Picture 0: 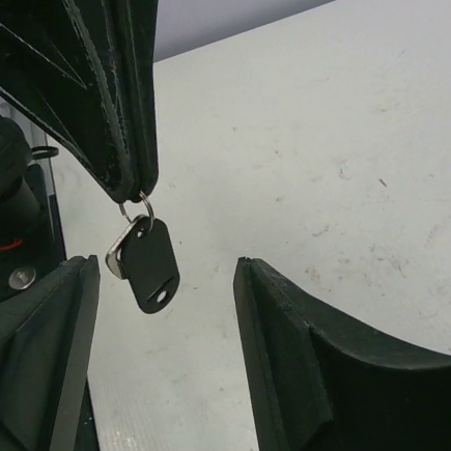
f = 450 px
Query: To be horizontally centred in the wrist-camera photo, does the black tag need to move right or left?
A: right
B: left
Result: A: right
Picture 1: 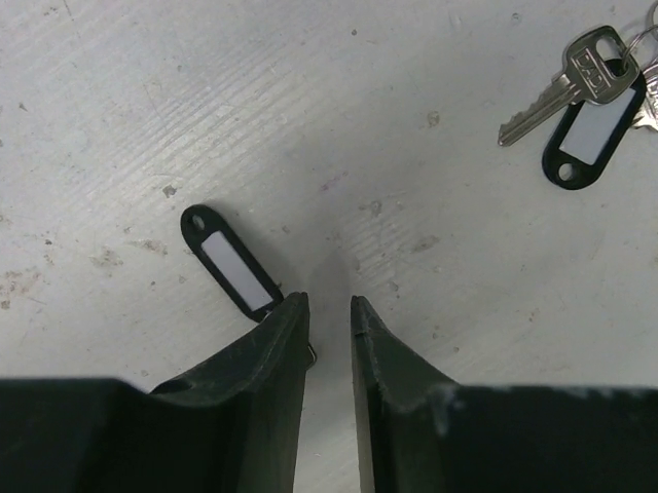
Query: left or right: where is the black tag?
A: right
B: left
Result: A: right
